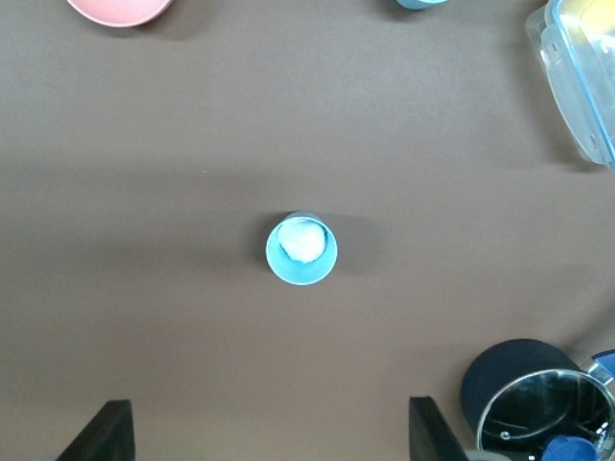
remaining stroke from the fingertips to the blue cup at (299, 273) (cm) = 37.7
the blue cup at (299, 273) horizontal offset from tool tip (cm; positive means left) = -0.9
